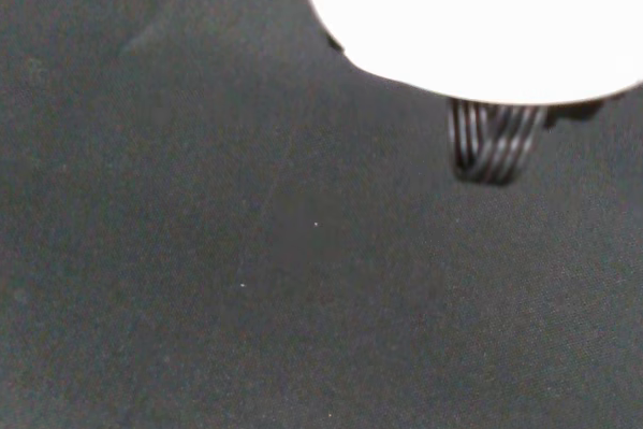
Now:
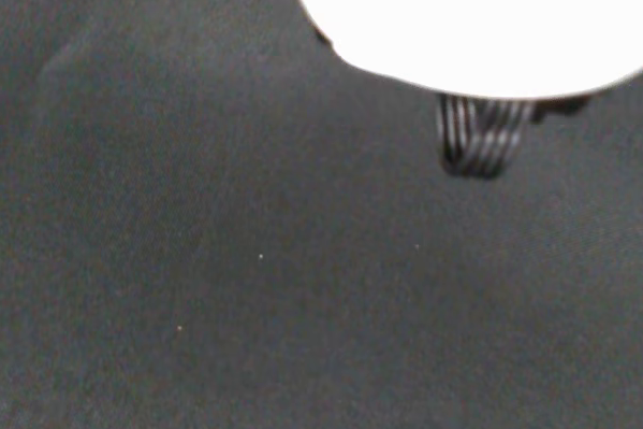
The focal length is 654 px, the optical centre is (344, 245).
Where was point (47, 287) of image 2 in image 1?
[126, 243]
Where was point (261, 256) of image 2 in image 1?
[317, 223]
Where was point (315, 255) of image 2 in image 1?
[365, 224]
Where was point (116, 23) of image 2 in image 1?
[191, 8]
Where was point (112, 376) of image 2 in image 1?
[182, 325]
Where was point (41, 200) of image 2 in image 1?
[121, 165]
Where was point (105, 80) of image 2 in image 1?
[181, 59]
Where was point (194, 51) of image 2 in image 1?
[261, 36]
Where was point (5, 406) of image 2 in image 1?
[87, 348]
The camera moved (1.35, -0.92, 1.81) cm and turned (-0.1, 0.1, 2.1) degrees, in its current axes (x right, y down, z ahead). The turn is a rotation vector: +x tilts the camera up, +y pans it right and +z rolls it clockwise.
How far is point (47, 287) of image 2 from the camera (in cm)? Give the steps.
In image 1: (126, 243)
Lens distortion: small
Corrected for the turn = (126, 243) rotated by (0.1, -0.1, -2.1) degrees = (125, 250)
Shift in x = 125 - 47 = 78 px
Pixels from centre = 125 - 344 = -219 px
Depth = (focal length * move right - pixels from centre * move ahead) / shift = (654 * 1.35 - (-219) * 1.81) / 78 = (882.9 - (-396.39)) / 78 = 1279.29 / 78 = 16.4 cm
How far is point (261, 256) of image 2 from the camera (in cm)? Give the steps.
In image 1: (317, 223)
Lens distortion: small
Corrected for the turn = (317, 223) rotated by (0.1, -0.1, -2.1) degrees = (315, 223)
Shift in x = 315 - 261 = 54 px
Pixels from centre = 315 - 344 = -29 px
Depth = (focal length * move right - pixels from centre * move ahead) / shift = (654 * 1.35 - (-29) * 1.81) / 54 = (882.9 - (-52.49)) / 54 = 935.39 / 54 = 17.3 cm
